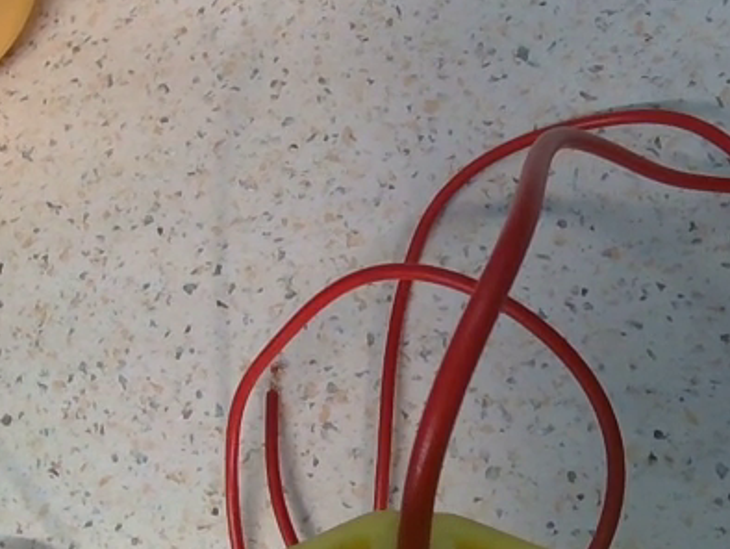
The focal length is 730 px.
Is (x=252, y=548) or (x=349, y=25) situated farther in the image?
(x=349, y=25)

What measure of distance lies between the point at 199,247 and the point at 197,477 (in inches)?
2.49

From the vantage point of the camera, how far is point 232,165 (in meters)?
0.211

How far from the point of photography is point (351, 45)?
8.10 inches

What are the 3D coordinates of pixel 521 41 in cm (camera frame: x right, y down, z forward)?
(4.1, -6.0, 18.7)

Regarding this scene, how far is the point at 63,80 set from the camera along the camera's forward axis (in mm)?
243

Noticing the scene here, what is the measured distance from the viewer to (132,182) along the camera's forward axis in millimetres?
223

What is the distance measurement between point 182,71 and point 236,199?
0.160ft

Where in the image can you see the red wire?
[497, 260]

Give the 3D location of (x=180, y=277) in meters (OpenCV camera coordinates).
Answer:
(-0.052, 0.001, 0.209)

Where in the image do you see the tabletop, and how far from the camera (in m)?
(184, 167), 0.217 m

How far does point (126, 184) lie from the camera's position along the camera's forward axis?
0.733 feet

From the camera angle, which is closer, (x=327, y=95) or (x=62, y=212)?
(x=327, y=95)

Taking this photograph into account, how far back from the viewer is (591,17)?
182mm

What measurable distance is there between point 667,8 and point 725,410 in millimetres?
98

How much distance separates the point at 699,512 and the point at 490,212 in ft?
0.272

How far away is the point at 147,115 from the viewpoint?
227 millimetres

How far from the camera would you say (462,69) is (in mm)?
192
